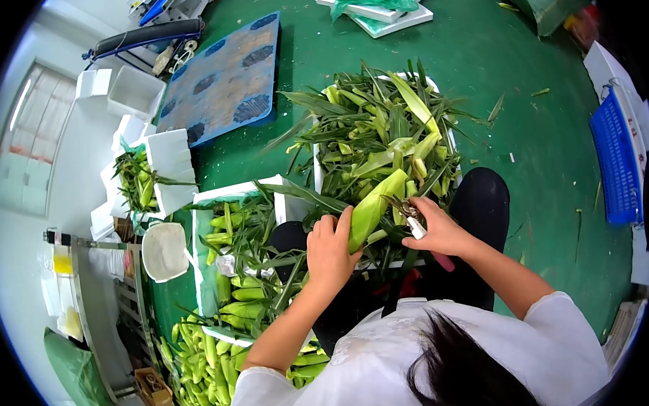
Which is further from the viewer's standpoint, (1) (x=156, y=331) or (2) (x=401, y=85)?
(1) (x=156, y=331)

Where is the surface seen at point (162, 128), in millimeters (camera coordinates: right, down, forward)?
(-1336, -612, 1412)

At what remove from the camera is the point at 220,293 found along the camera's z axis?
83.3 centimetres

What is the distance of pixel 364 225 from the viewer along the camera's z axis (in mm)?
394

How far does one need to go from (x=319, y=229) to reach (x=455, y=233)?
24.6cm

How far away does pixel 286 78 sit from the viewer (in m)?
1.16

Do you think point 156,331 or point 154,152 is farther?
point 156,331

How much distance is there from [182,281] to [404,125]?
157.3cm

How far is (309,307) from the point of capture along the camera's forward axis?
0.36 metres

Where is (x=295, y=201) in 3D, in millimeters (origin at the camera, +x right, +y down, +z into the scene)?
(-105, -4, 819)

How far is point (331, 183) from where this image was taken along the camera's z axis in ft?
1.92

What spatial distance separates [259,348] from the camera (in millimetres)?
341

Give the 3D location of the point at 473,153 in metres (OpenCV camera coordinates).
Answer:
(0.651, -0.212, 0.801)

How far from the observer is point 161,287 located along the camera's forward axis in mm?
1342

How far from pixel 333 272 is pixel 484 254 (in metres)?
0.27

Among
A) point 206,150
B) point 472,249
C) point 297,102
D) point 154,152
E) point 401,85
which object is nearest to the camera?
point 472,249

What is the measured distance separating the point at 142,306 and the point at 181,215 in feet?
2.96

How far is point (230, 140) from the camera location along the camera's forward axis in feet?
4.06

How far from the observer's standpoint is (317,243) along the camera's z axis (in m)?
0.40

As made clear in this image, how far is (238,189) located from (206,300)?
50.5cm

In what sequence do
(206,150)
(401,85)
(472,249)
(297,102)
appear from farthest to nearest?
(206,150) > (297,102) > (401,85) > (472,249)

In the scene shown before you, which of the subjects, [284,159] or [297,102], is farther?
[284,159]

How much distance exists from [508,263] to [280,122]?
1.14m
